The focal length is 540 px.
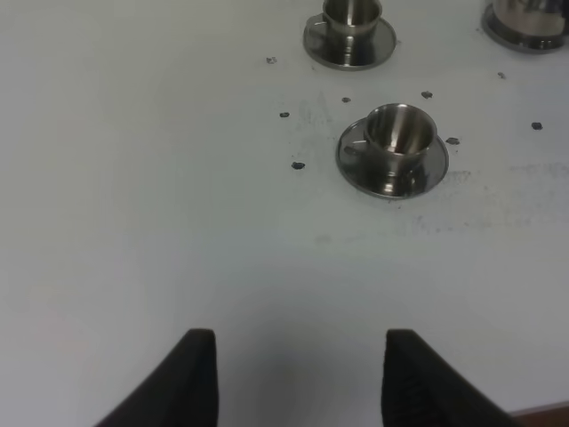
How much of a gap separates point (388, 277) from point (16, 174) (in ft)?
1.005

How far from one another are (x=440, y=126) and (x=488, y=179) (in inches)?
2.65

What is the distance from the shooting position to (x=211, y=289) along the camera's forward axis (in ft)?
1.263

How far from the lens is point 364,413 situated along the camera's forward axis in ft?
1.110

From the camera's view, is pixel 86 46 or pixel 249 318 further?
pixel 86 46

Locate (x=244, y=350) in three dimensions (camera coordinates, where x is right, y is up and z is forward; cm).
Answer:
(-3.0, -8.9, 35.9)

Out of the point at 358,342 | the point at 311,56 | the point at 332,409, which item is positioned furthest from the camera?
the point at 311,56

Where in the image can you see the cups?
[351, 13]

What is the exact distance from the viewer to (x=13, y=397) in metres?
0.338

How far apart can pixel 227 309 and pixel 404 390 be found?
28.1 centimetres

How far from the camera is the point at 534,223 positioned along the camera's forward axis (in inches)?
16.79

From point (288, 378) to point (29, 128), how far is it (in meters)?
0.311

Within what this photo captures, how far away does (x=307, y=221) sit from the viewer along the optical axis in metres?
0.422

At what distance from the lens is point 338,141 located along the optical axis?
472 mm

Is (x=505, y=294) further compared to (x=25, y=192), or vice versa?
(x=25, y=192)

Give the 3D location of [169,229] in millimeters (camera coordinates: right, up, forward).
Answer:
(-92, -9, 414)

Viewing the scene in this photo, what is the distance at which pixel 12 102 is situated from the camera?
487 mm

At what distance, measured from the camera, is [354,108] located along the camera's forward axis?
0.497m
